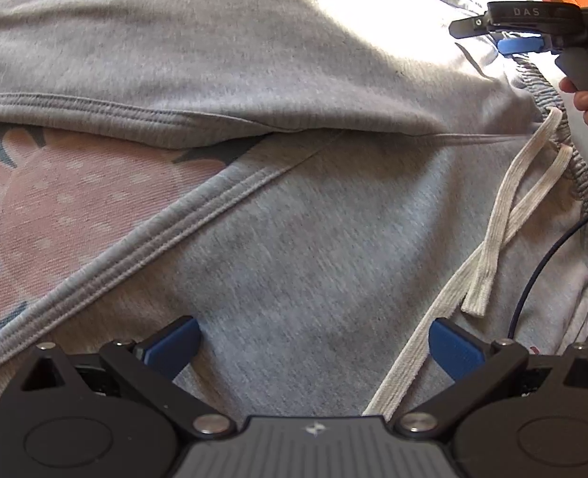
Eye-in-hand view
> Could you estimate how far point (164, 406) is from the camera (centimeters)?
about 6.6 cm
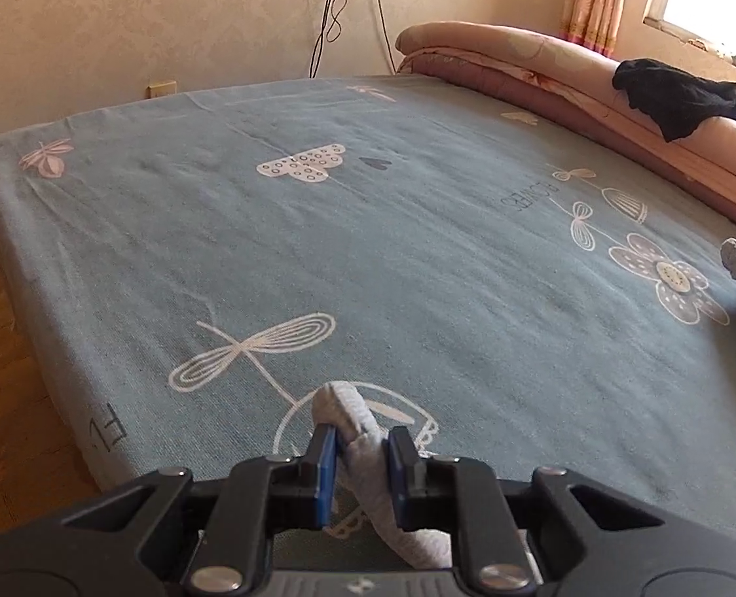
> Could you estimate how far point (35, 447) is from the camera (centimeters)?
about 68.2 cm
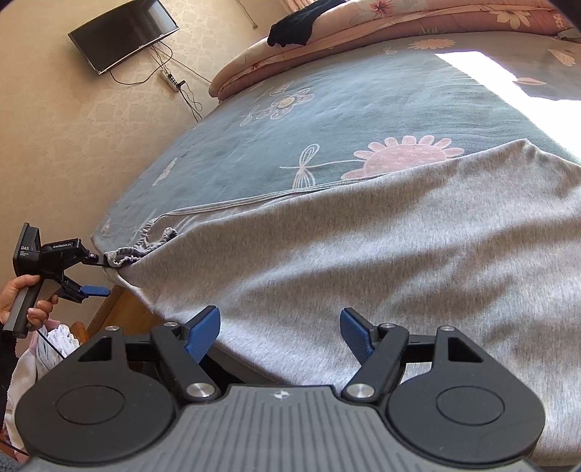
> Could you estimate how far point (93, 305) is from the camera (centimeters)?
about 141.4 cm
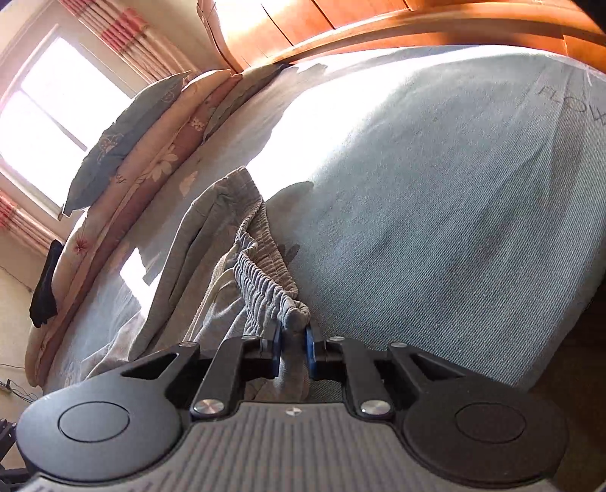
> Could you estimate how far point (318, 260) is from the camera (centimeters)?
about 24.8 cm
